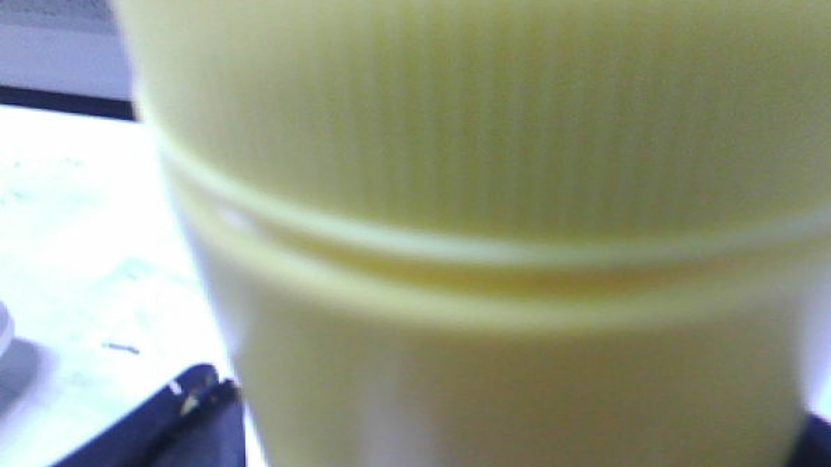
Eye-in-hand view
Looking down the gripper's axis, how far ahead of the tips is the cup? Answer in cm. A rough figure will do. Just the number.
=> 2
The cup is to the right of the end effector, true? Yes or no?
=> Yes.
